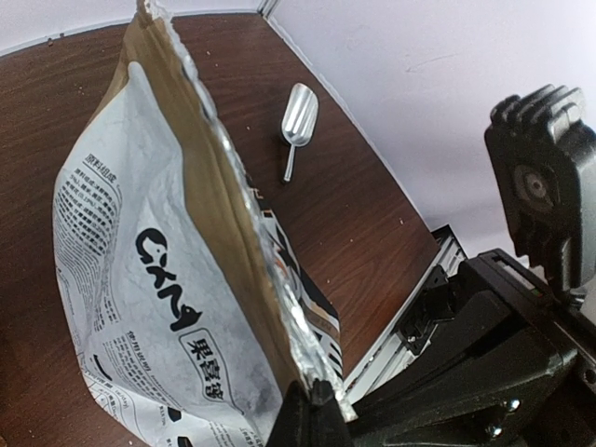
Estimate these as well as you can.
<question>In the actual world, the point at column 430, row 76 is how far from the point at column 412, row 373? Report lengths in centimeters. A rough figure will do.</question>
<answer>60 centimeters.</answer>
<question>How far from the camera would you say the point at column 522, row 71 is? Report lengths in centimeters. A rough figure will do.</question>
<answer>42 centimeters.</answer>
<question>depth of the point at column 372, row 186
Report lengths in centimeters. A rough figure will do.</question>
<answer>58 centimeters.</answer>
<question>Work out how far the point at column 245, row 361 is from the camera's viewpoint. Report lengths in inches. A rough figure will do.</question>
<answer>5 inches.</answer>
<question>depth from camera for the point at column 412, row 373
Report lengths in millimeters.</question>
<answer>99 millimeters.</answer>
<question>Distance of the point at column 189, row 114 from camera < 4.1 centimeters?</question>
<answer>No.</answer>
